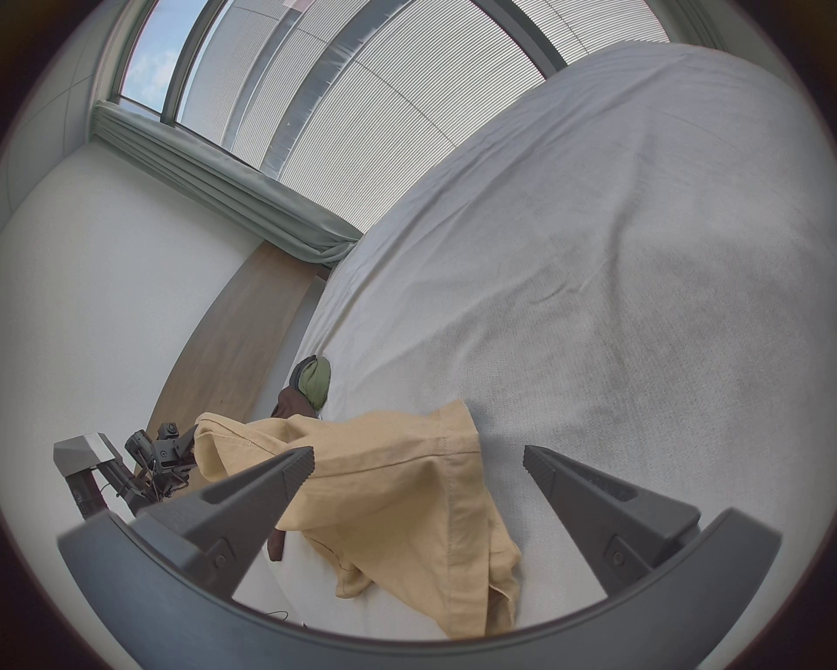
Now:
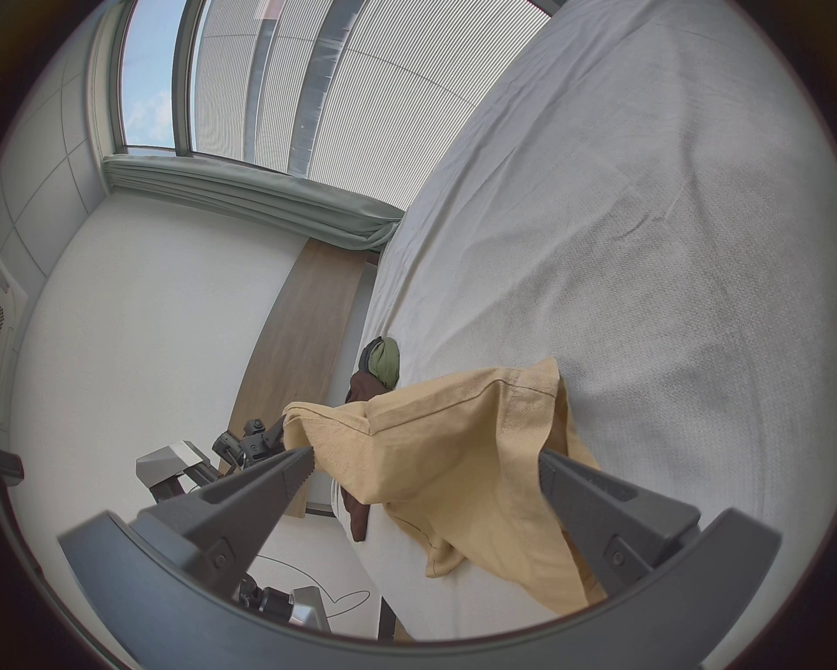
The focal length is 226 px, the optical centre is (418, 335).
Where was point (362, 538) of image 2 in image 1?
[279, 558]
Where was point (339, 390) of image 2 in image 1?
[266, 403]
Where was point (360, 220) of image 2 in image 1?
[318, 234]
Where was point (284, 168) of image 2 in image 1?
[258, 162]
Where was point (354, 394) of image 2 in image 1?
[280, 410]
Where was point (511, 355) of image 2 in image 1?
[427, 393]
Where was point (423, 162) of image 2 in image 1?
[391, 191]
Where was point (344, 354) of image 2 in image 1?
[277, 367]
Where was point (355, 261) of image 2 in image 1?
[304, 273]
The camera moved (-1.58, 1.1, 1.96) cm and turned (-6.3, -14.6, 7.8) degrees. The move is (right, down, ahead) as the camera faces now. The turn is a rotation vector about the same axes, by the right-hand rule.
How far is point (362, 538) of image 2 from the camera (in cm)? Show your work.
In image 1: (279, 558)
Lens distortion: too large to triangulate
Estimated depth ≈ 39.9 cm
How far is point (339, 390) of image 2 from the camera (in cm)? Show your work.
In image 1: (266, 403)
Lens distortion: too large to triangulate
Estimated depth ≈ 101.3 cm
